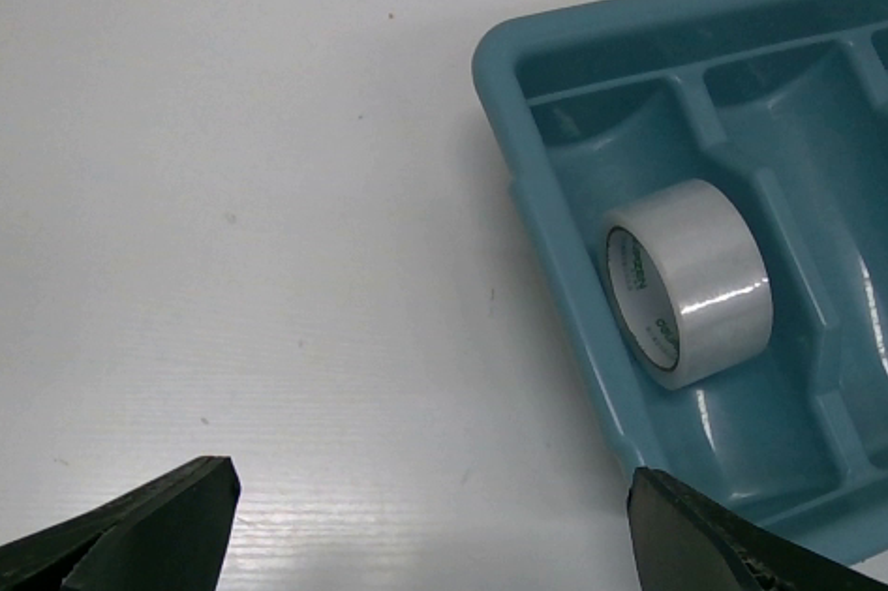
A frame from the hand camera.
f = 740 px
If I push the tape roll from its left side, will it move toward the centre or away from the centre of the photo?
away from the centre

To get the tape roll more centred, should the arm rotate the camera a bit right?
yes

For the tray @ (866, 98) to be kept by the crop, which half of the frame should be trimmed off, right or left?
left

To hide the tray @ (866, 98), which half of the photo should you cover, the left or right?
right

